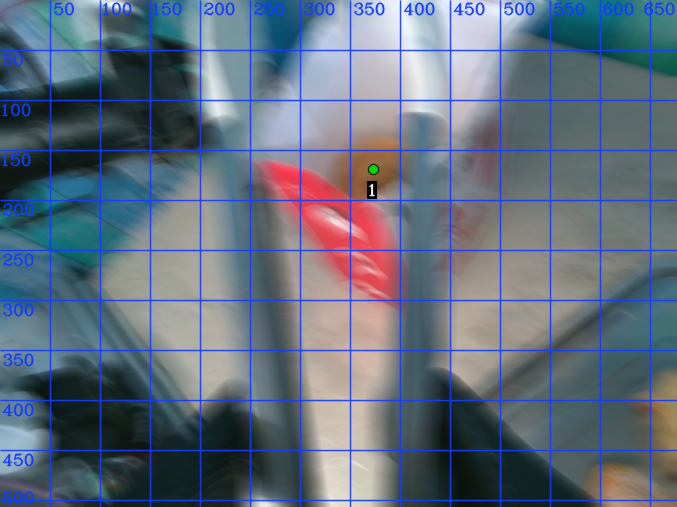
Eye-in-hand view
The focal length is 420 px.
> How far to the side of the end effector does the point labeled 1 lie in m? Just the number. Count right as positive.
0.029
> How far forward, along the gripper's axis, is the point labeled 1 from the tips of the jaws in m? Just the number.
0.355
